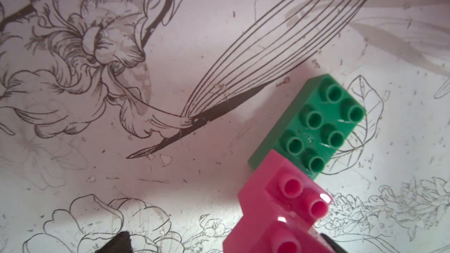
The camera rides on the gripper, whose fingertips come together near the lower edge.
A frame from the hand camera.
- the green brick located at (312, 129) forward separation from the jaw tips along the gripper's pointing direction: 3 cm
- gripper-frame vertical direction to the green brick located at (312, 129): Up
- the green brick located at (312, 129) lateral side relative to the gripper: Right
